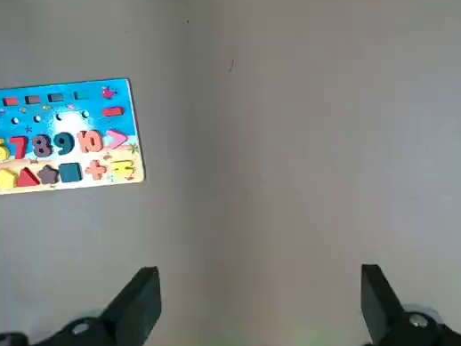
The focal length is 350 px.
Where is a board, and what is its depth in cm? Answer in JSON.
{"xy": [68, 135], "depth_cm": 58.7}
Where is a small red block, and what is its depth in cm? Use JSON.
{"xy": [114, 111], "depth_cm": 57.9}
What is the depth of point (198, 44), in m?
0.561
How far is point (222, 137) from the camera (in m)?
0.589
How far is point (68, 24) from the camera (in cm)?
55.8
